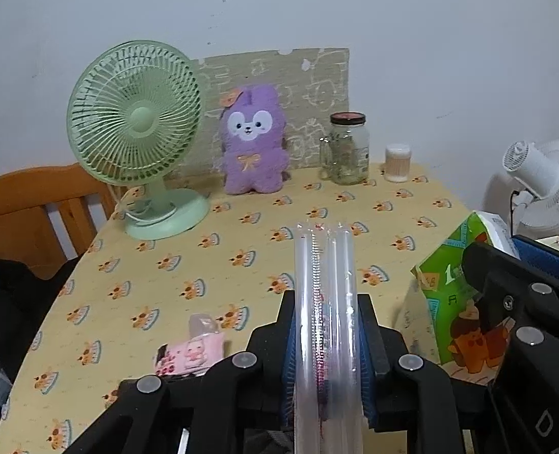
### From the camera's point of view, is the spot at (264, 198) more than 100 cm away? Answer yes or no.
no

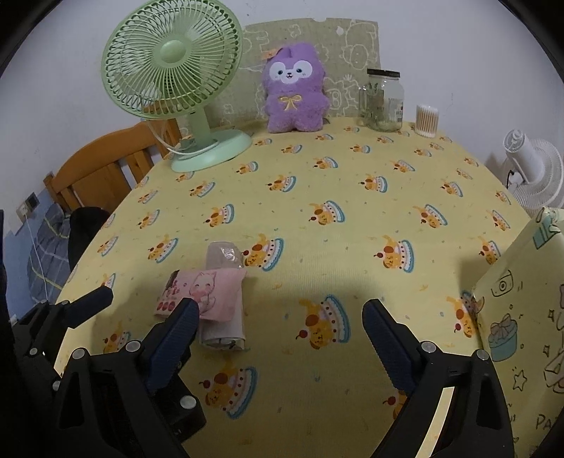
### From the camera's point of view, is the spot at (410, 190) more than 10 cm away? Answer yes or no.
yes

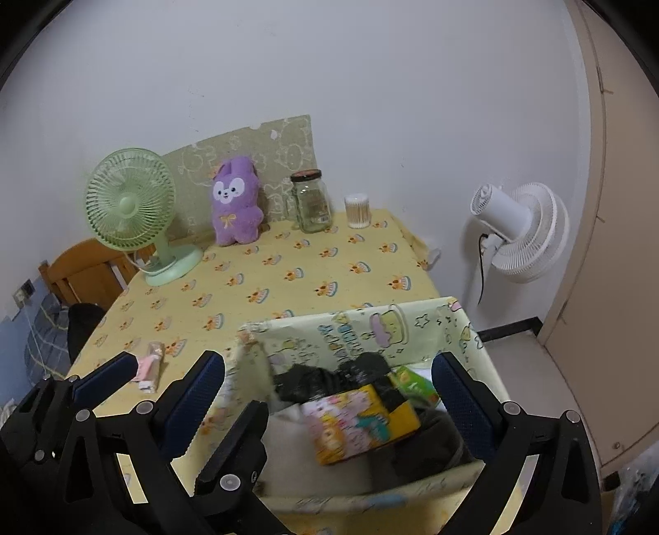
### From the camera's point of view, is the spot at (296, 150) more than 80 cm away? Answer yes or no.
no

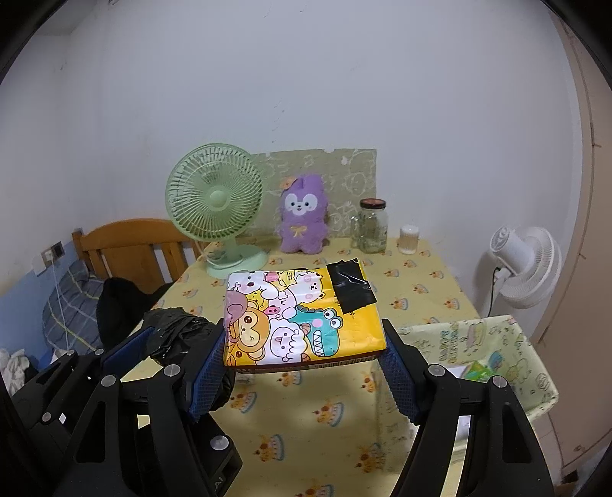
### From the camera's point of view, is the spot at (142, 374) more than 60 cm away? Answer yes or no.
no

